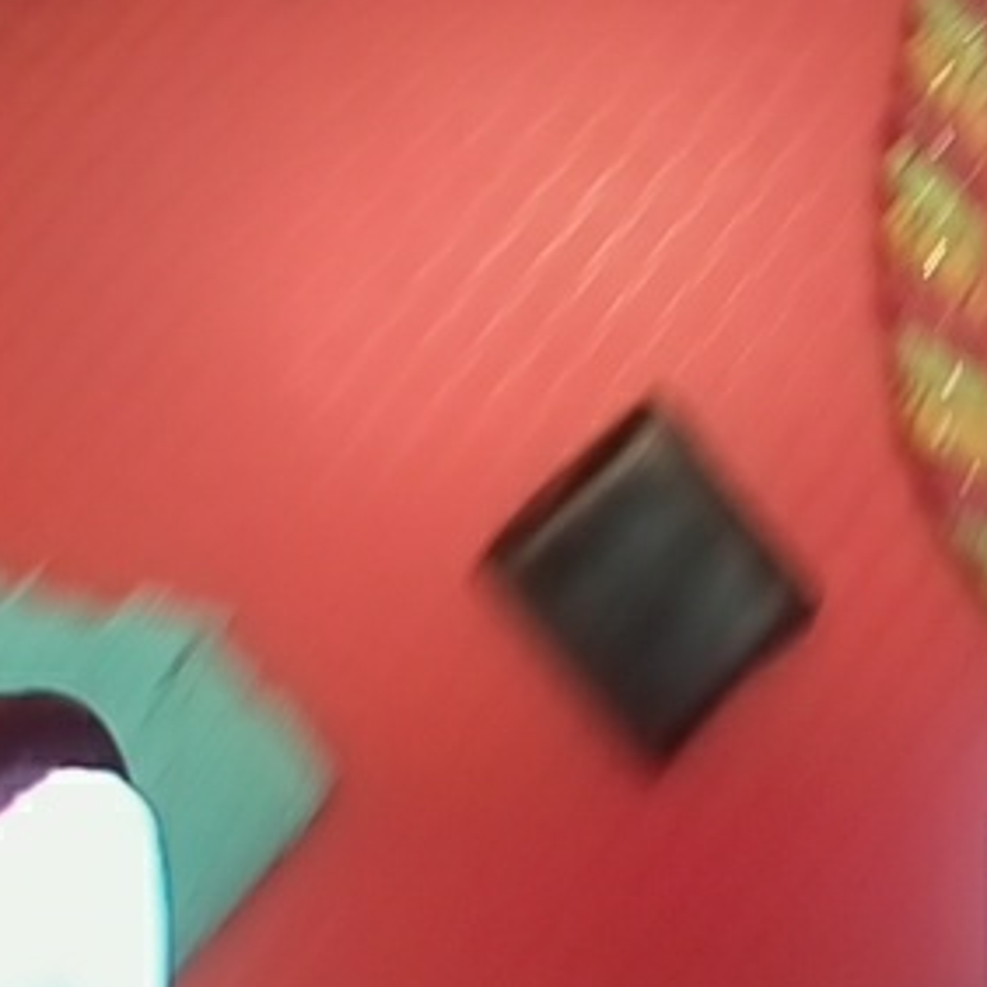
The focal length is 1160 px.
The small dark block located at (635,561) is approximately 0.04 metres in width.
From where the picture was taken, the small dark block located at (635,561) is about 0.19 metres away.
